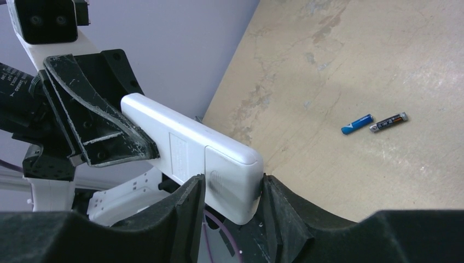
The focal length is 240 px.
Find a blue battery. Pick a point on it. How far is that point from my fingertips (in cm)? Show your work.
Where the fingertips would meet: pixel (233, 177), depth ~ 14.8 cm
Blue battery: pixel (366, 120), depth ~ 31.3 cm
Forward = object depth - fingertip depth = 31.3 - 14.8 = 16.5 cm
Right of the fingertips ~ 17.4 cm
Down from the fingertips ~ -4.5 cm
Total distance = sqrt(forward**2 + right**2 + down**2) = sqrt(16.5**2 + 17.4**2 + (-4.5)**2) = 24.4 cm
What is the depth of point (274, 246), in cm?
10.2
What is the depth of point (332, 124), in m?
0.362
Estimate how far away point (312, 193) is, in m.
0.357
